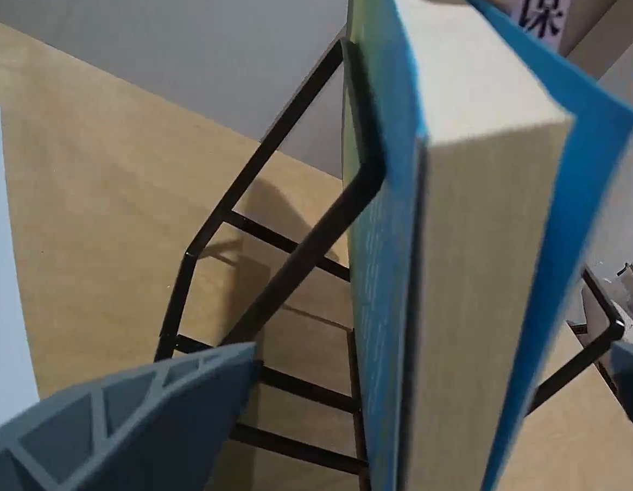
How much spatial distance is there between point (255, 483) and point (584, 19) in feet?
5.830

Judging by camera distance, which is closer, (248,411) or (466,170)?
(466,170)

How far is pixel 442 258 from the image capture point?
6.5 centimetres

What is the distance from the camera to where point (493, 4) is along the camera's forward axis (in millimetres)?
98

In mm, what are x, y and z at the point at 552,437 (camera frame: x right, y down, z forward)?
(167, 144, 364)

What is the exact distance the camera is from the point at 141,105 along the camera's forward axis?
36.3cm

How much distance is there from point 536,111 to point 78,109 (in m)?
0.316

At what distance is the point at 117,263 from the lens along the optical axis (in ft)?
0.848

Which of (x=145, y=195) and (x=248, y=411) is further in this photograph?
(x=145, y=195)

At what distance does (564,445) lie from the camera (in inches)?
14.33

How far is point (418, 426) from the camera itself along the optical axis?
0.086m

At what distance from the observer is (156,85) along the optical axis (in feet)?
4.126

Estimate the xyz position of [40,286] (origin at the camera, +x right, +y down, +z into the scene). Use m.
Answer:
(-0.111, 0.017, 0.225)

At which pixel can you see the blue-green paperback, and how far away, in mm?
(469, 270), 66 mm

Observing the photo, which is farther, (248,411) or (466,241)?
(248,411)

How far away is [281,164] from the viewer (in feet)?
1.388

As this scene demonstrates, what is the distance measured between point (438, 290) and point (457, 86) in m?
0.027

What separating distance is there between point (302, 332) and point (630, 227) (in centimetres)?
220.6
